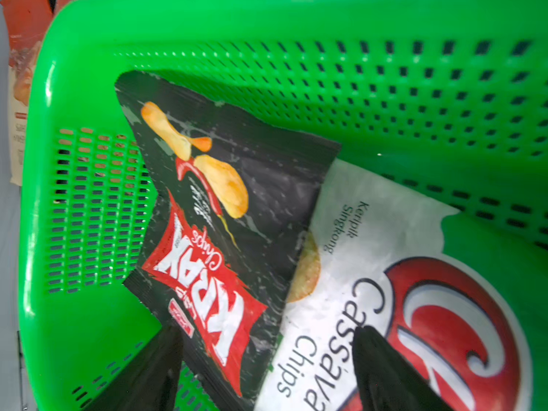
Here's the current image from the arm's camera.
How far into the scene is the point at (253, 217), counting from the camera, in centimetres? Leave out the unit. 12.3
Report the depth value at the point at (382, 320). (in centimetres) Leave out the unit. 13.0
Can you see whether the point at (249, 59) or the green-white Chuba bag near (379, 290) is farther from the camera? green-white Chuba bag near (379, 290)
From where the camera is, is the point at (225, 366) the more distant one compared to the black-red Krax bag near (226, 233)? Yep.
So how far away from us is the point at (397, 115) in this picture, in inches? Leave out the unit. 4.2
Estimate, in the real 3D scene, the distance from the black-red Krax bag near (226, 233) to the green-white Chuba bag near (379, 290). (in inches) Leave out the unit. 3.4
